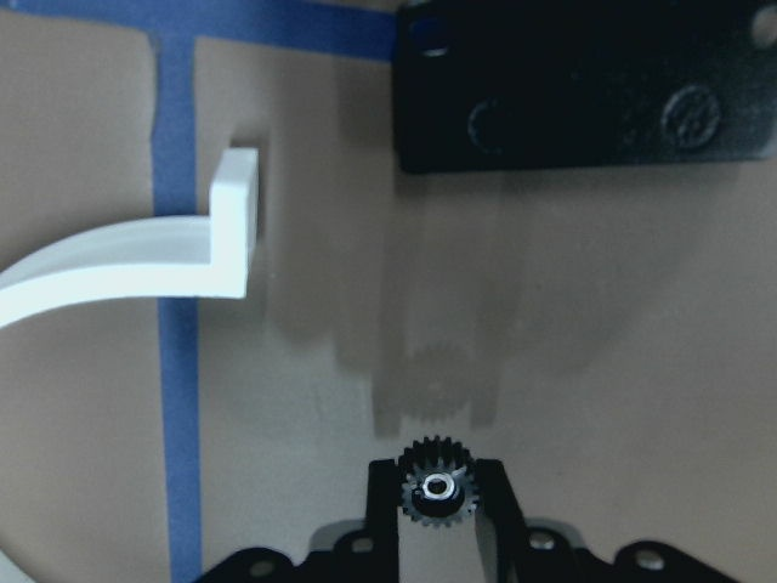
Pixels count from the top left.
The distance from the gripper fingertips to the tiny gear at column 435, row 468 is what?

The tiny gear at column 435, row 468 is 1.6 centimeters away.

